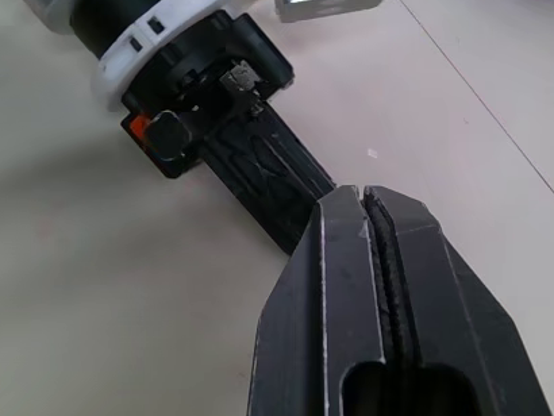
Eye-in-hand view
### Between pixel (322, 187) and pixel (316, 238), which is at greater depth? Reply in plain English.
Pixel (322, 187) is deeper.

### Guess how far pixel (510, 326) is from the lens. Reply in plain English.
Close to 63 millimetres.

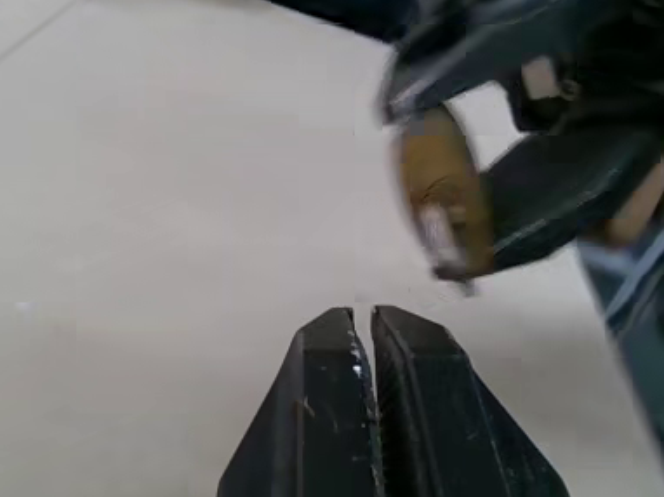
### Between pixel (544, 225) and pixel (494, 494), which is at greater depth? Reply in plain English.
Pixel (544, 225) is deeper.

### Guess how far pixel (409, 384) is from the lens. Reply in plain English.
Close to 75 millimetres.

